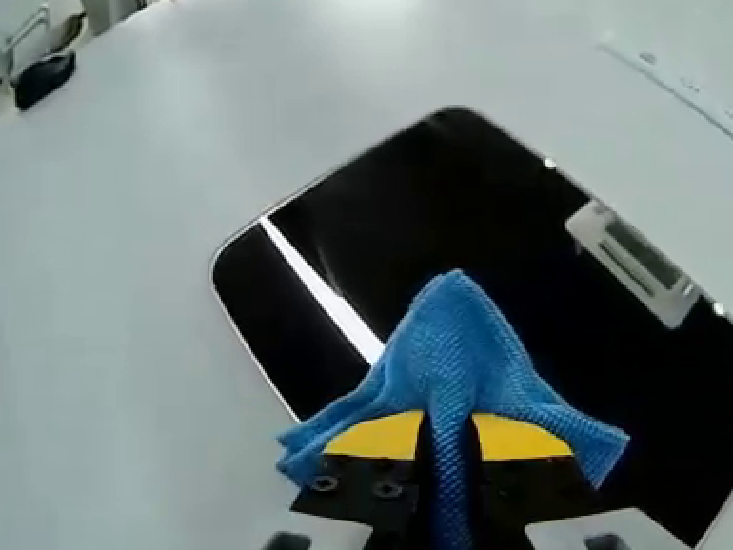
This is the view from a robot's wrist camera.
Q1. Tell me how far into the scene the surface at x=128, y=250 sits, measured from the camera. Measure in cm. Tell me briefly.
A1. Seen from the camera, the surface at x=128, y=250 lies at a depth of 19.3 centimeters.

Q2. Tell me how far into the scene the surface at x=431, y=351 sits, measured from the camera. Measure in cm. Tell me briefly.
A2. Seen from the camera, the surface at x=431, y=351 lies at a depth of 12.2 centimeters.

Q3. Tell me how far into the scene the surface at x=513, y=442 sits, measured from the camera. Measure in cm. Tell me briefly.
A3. Seen from the camera, the surface at x=513, y=442 lies at a depth of 9.2 centimeters.

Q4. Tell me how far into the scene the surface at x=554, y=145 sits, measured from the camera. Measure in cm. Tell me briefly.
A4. Seen from the camera, the surface at x=554, y=145 lies at a depth of 19.5 centimeters.

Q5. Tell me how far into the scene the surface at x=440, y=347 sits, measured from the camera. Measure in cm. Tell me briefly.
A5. Seen from the camera, the surface at x=440, y=347 lies at a depth of 12.2 centimeters.

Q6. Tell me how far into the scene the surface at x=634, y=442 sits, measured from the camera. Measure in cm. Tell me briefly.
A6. Seen from the camera, the surface at x=634, y=442 lies at a depth of 11.7 centimeters.

